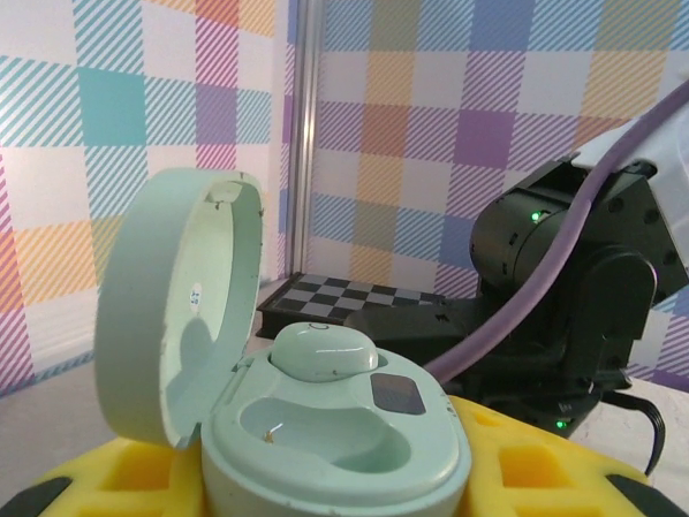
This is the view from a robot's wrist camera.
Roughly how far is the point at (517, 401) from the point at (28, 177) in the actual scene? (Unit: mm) ~521 millimeters
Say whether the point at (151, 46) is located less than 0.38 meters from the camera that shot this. no
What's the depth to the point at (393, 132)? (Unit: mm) ~806 millimeters
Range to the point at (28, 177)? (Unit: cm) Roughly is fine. ~47 centimeters
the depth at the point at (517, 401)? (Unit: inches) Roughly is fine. ~8 inches
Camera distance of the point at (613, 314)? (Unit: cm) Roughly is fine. ~18 centimeters
